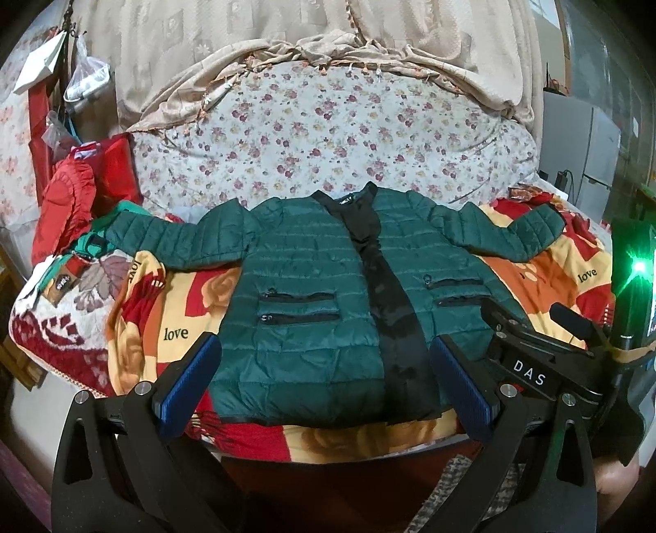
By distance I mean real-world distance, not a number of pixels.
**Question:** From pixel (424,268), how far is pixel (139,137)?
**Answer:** They're about 988 mm apart.

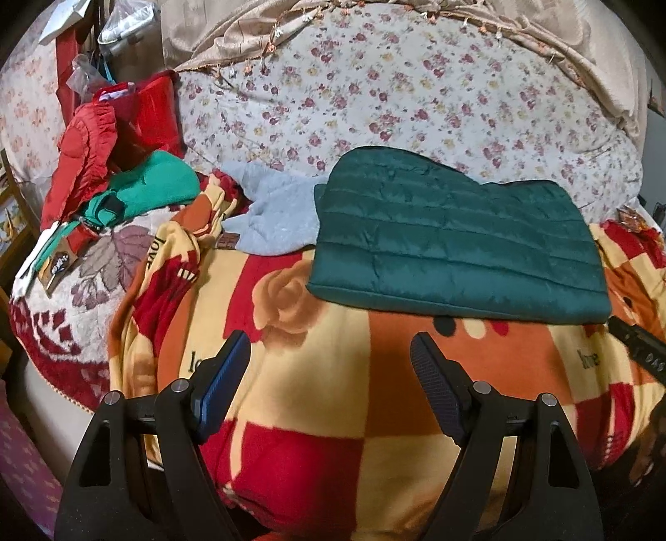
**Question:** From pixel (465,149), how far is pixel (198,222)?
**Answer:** They're about 557 mm apart.

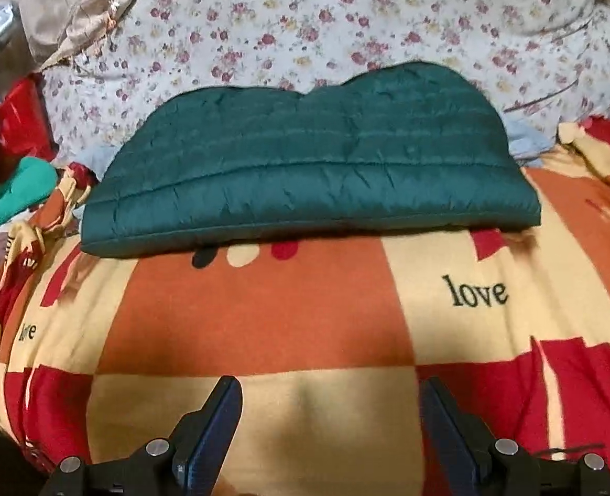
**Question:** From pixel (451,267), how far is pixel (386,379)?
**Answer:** They're about 107 mm apart.

